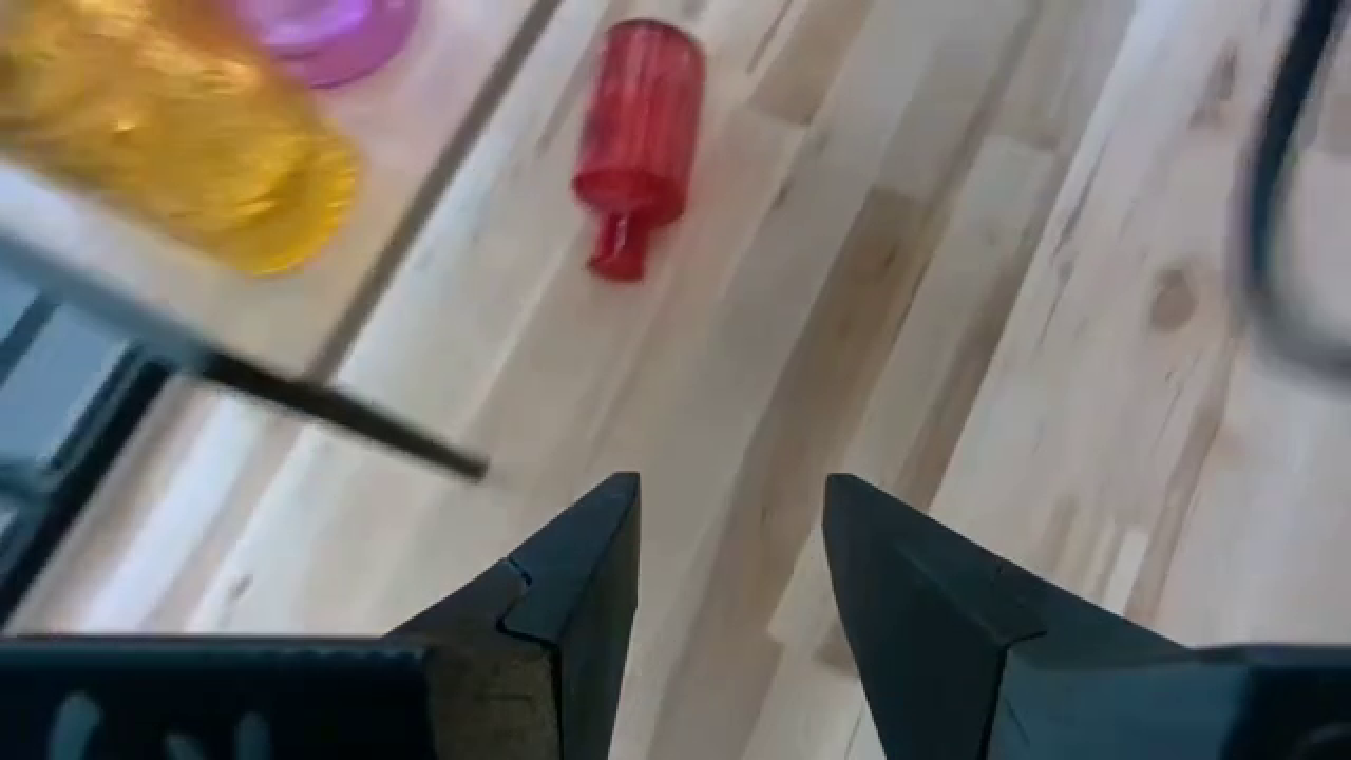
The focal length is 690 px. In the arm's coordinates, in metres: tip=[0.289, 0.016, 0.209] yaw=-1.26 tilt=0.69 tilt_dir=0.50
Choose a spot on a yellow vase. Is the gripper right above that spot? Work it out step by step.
Yellow vase: at (157, 115)
Spot straight below the gripper: (777, 576)
Error right in the picture ≈ -0.139 m
Error up in the picture ≈ 0.098 m
Picture right, in the arm's axes = (cos(yaw), sin(yaw)) = (cos(-1.26), sin(-1.26)) = (0.306, -0.952)
Picture up, in the arm's axes = (-sin(yaw), cos(yaw)) = (0.952, 0.306)
Move = error right × picture right + error up × picture up = -0.139 × (0.306, -0.952) + 0.098 × (0.952, 0.306) = (0.051, 0.162) m
New position = tip + move = (0.289, 0.016) + (0.051, 0.162) = (0.340, 0.178) m
Distance to move = √(0.051² + 0.162²) = 0.170 m
Lined up (within 0.02 m)? 0.170 ≥ 0.02, so no
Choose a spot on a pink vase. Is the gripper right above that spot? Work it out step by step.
Pink vase: at (330, 39)
Spot straight below the gripper: (777, 576)
Error right in the picture ≈ -0.134 m
Error up in the picture ≈ 0.164 m
Picture right, in the arm's axes = (cos(yaw), sin(yaw)) = (cos(-1.26), sin(-1.26)) = (0.306, -0.952)
Picture up, in the arm's axes = (-sin(yaw), cos(yaw)) = (0.952, 0.306)
Move = error right × picture right + error up × picture up = -0.134 × (0.306, -0.952) + 0.164 × (0.952, 0.306) = (0.115, 0.178) m
New position = tip + move = (0.289, 0.016) + (0.115, 0.178) = (0.404, 0.194) m
Distance to move = √(0.115² + 0.178²) = 0.212 m
Lined up (within 0.02 m)? 0.212 ≥ 0.02, so no
